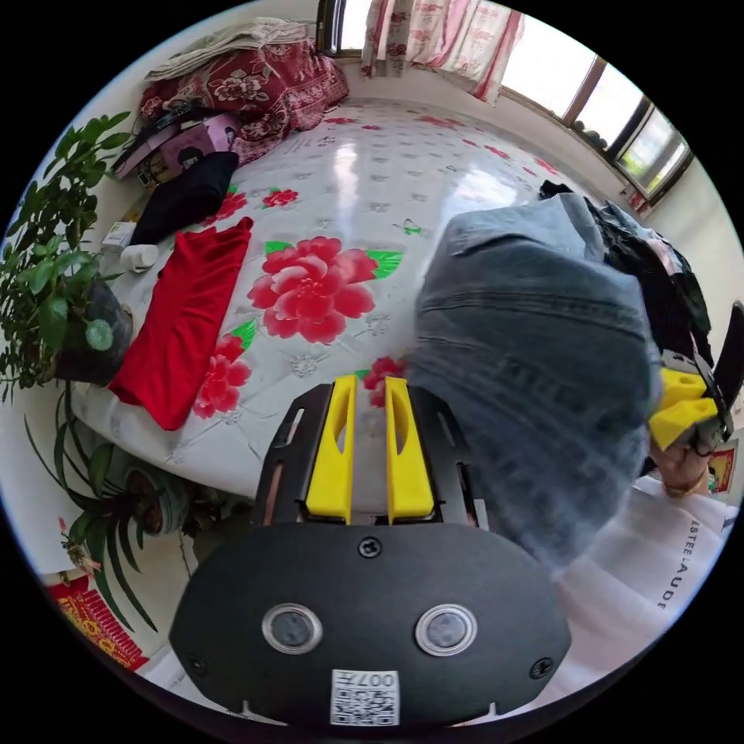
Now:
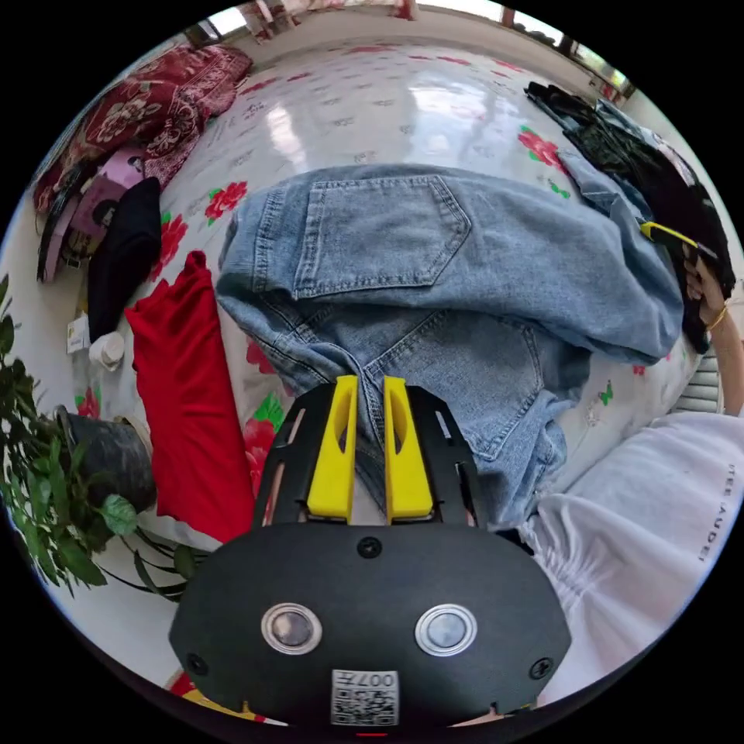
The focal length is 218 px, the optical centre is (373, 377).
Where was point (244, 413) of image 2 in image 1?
[226, 328]
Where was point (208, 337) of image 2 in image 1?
[231, 270]
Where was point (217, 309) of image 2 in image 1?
[244, 258]
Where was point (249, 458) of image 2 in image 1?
[212, 361]
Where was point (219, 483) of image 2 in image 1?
[180, 368]
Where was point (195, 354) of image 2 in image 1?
[216, 277]
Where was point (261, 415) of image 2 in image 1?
[237, 333]
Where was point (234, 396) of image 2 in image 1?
[226, 315]
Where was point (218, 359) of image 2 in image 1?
[229, 286]
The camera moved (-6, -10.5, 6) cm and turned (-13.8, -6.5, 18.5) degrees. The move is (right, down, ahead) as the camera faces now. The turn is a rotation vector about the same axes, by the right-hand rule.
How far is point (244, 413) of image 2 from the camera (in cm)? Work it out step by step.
In image 1: (226, 328)
Lens distortion: too large to triangulate
Depth by eye ≈ 20.8 cm
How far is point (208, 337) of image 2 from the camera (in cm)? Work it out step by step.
In image 1: (231, 270)
Lens distortion: too large to triangulate
Depth by eye ≈ 18.7 cm
